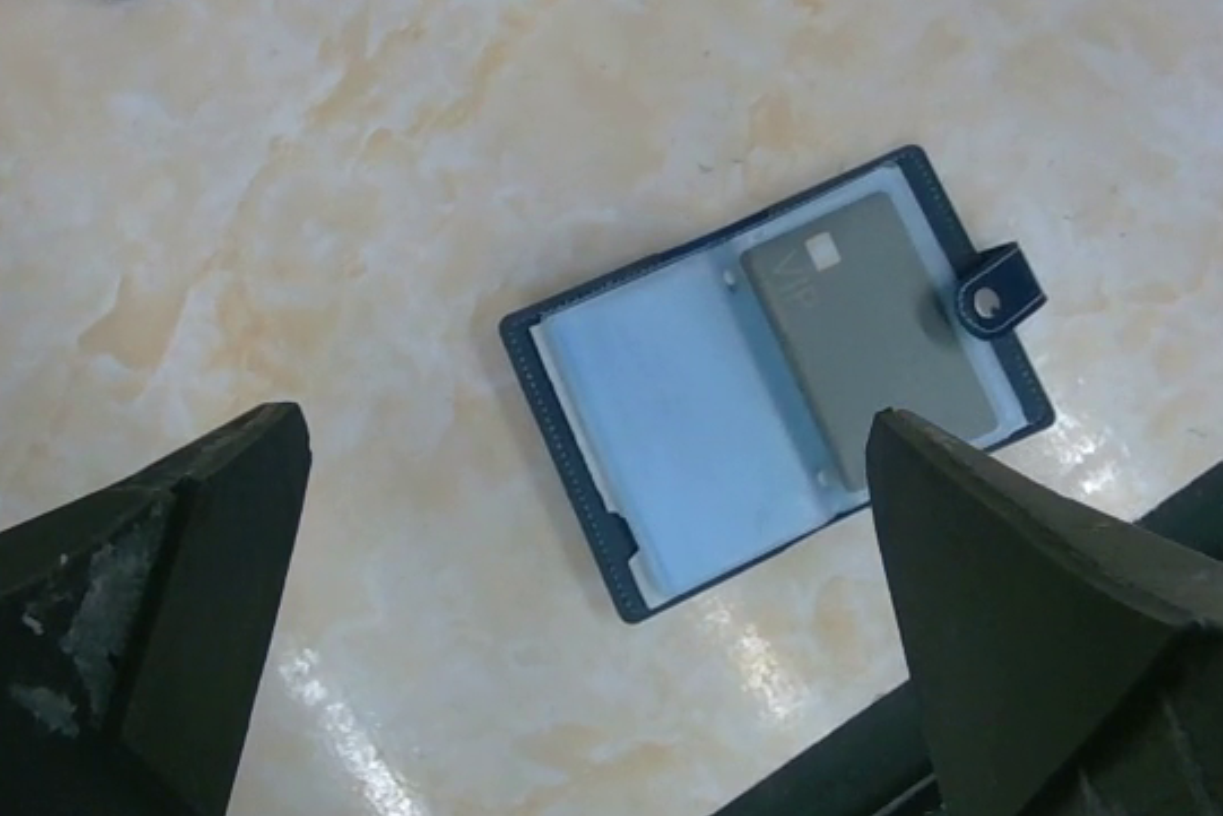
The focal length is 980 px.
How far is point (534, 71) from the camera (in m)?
0.341
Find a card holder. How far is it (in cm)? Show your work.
Location: (668, 448)
Edges: (730, 224), (854, 511)
Size in the image = √((854 - 730)² + (511 - 224)²) = 313 px
Physical size ≈ 10.1 cm
Distance from the camera = focal length × physical size / size in the image = 980 × 10.1 / 313 = 31.6 cm
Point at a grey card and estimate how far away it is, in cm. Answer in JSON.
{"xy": [857, 344], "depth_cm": 31.5}
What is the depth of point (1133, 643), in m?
0.076
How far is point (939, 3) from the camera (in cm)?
33.8
